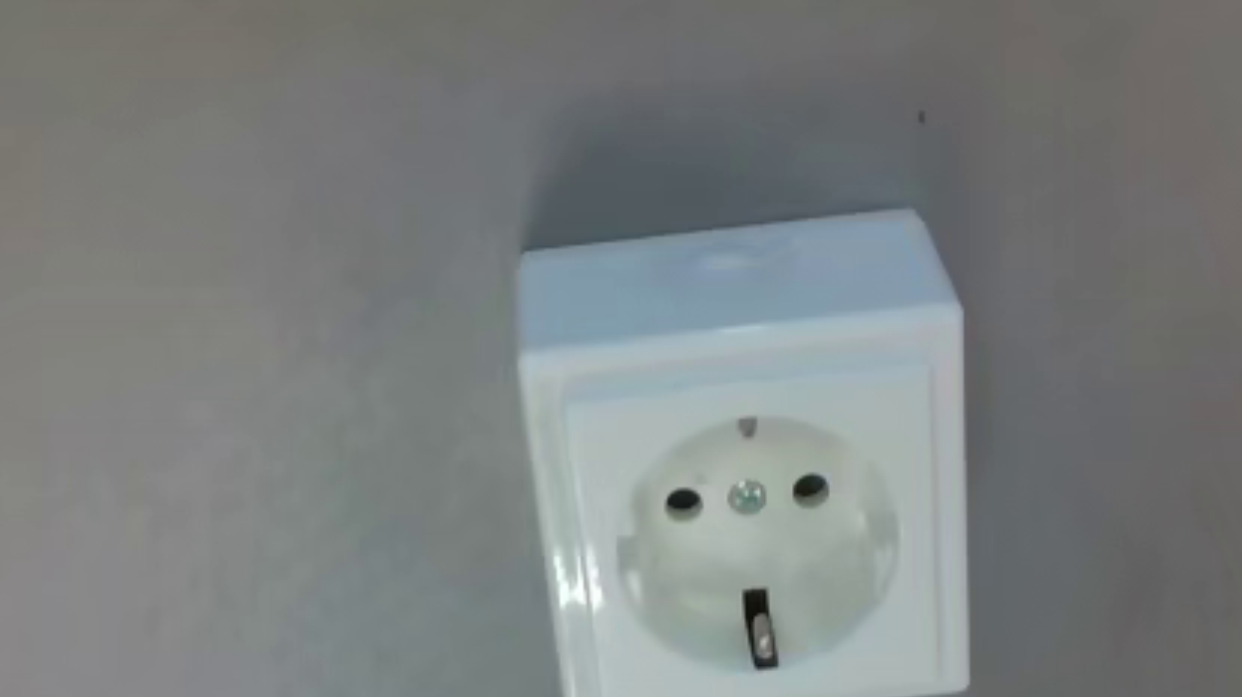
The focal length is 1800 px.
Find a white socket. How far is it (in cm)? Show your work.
Pixel: (740, 393)
Endpoints: (540, 493), (962, 447)
Size in the image = sqrt((962 - 540)^2 + (493 - 447)^2) = 424 px
Actual size: about 5.9 cm
Depth = focal length * actual size / size in the image = 1800 * 5.9 / 424 = 25.0 cm
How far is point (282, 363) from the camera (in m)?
0.294
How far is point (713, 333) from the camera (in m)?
0.246
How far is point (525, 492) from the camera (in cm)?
30.6
